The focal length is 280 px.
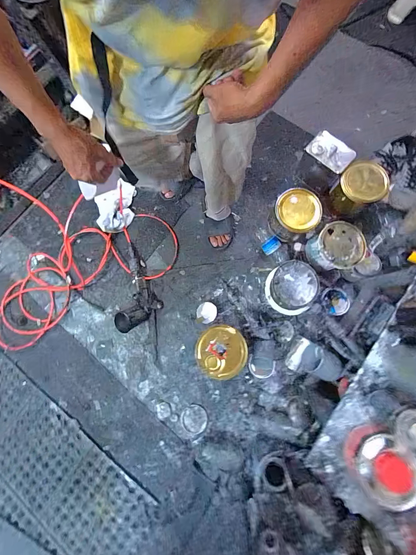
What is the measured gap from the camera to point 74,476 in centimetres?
112.6

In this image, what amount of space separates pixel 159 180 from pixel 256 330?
0.628 metres

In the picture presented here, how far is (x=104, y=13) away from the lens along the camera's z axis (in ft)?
0.943

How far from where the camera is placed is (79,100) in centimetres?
103.4

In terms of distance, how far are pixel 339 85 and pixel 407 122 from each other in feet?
1.254

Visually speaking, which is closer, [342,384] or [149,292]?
[342,384]

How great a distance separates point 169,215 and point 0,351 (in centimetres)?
85.3

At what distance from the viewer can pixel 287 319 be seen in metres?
1.117

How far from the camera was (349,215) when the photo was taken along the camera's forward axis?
1.072 metres

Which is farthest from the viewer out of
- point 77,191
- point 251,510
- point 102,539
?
point 77,191

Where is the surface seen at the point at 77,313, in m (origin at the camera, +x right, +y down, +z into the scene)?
(-0.521, 0.130, 1.175)

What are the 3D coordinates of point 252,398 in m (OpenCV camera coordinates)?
(0.161, 0.415, 1.078)

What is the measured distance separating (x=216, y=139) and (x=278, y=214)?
465mm

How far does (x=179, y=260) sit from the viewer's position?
1.185m

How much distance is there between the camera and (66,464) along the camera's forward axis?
44.56 inches

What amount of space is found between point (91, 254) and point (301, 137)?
1.056 metres

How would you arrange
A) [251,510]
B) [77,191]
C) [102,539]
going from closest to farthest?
[251,510]
[102,539]
[77,191]

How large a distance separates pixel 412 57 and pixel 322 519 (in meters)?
1.844

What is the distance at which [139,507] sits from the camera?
1.095 m

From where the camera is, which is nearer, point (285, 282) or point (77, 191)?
point (285, 282)

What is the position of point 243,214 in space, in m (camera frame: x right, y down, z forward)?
(0.155, -0.276, 1.165)

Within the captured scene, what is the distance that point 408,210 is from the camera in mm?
1023

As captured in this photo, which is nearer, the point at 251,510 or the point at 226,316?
the point at 251,510
